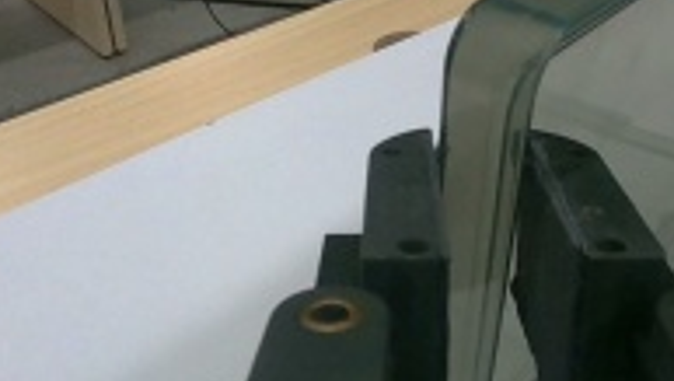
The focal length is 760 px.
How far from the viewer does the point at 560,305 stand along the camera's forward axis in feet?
0.259

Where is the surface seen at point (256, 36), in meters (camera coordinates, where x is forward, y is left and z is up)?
(0.469, 0.049, 0.095)

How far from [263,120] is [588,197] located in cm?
28.9

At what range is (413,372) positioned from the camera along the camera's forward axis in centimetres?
7.9

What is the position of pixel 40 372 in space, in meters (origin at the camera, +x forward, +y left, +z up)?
(0.257, 0.094, -0.058)

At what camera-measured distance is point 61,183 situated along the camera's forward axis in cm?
36.0

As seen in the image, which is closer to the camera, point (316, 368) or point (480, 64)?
point (316, 368)

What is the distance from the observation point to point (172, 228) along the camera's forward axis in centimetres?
30.9

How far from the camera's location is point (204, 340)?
26.5 centimetres

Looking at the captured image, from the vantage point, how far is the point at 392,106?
1.228 feet

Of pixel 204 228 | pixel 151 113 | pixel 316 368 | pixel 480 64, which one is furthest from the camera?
pixel 151 113

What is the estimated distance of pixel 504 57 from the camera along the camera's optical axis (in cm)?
8.9

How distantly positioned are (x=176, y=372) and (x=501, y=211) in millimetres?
184

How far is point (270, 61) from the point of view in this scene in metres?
0.446

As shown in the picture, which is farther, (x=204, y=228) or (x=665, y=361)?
(x=204, y=228)

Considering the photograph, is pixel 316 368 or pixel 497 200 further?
pixel 497 200

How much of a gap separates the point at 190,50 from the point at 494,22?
1548 millimetres

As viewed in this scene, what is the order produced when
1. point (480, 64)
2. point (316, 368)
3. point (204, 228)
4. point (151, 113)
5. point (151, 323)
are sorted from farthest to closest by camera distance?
1. point (151, 113)
2. point (204, 228)
3. point (151, 323)
4. point (480, 64)
5. point (316, 368)

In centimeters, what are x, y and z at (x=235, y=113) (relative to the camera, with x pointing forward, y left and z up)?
(37.0, 4.8, 3.8)

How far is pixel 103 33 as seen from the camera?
157.0 cm

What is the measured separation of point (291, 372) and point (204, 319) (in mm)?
214

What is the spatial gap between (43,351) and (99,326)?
1.8cm
